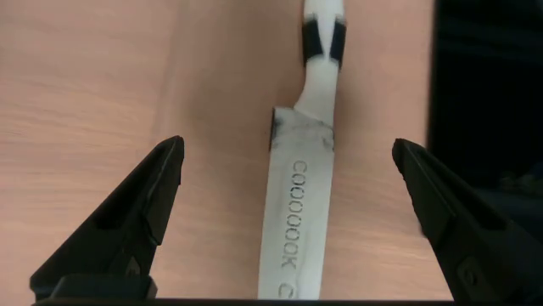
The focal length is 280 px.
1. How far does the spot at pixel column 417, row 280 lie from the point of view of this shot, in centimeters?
Somewhere near 22.4 centimeters.
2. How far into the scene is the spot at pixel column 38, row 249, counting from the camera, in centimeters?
Depth: 20.9 centimeters.
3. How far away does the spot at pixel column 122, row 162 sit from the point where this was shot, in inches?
8.8 inches.
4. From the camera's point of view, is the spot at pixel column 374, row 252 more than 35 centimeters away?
Nope.
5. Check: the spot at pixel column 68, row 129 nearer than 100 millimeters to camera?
Nope.
